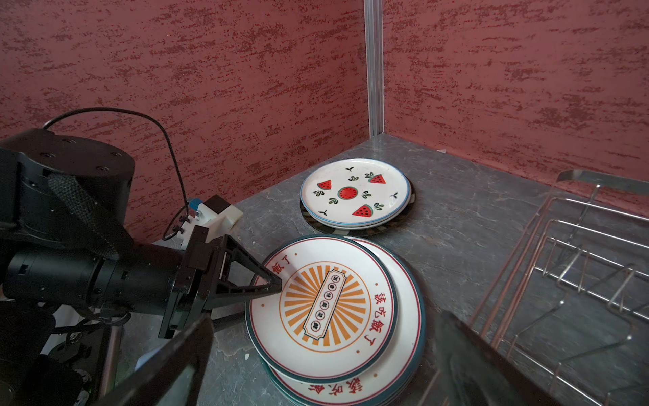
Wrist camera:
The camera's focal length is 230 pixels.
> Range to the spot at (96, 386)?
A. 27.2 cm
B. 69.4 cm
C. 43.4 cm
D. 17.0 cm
A.
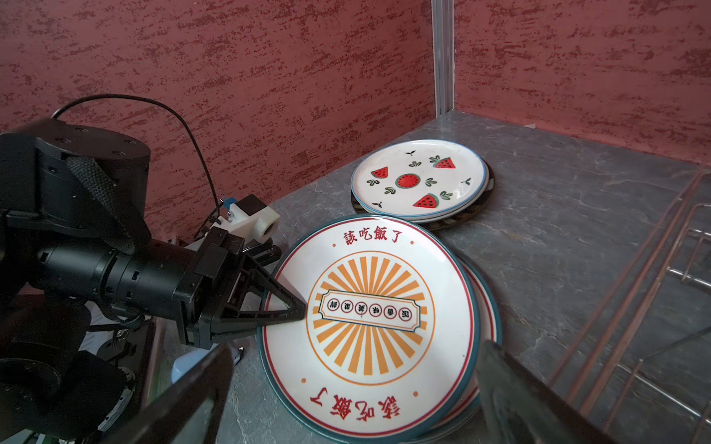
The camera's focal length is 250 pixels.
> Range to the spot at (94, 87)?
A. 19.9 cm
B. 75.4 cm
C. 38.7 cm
C.
